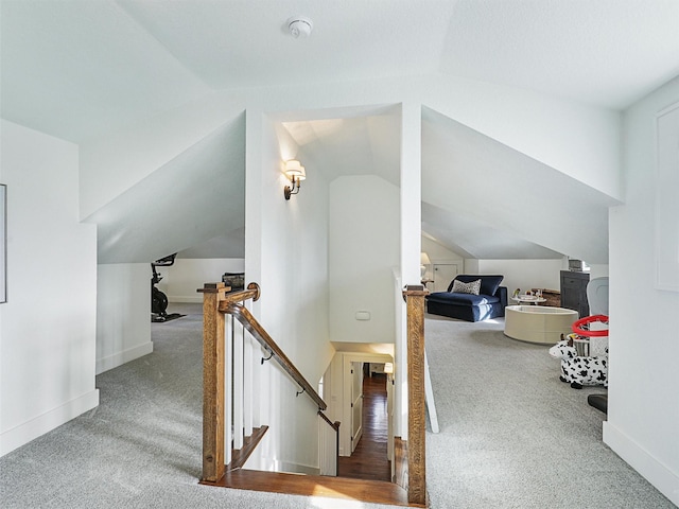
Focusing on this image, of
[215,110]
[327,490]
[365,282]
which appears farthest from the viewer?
[365,282]

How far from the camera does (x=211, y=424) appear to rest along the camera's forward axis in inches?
70.0

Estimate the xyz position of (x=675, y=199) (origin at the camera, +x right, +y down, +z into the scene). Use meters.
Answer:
(1.63, -0.27, 1.70)

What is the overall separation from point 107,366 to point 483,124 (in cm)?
419

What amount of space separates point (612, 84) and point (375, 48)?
4.28 feet

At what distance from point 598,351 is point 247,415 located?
3.42 m

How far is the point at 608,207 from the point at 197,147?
286 centimetres

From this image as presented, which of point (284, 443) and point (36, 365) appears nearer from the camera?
point (36, 365)

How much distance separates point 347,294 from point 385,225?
48.5 inches

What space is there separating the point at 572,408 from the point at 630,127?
2039 millimetres

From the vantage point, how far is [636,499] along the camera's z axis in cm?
171

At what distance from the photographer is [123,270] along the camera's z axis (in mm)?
4051

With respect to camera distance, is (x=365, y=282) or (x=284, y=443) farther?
(x=365, y=282)

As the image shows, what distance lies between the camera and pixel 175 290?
9.70 metres

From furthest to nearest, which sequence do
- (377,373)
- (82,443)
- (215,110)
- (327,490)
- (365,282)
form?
(377,373), (365,282), (215,110), (82,443), (327,490)

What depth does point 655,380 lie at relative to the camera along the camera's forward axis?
1843mm

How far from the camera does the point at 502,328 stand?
5609 mm

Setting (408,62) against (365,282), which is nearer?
(408,62)

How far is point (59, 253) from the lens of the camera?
97.0 inches

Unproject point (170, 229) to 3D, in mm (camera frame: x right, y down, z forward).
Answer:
(-1785, -263, 3703)

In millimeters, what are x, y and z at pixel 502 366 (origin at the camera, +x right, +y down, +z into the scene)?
(1723, 1184, 3713)

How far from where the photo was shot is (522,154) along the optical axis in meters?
2.24

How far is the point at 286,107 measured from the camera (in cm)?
255
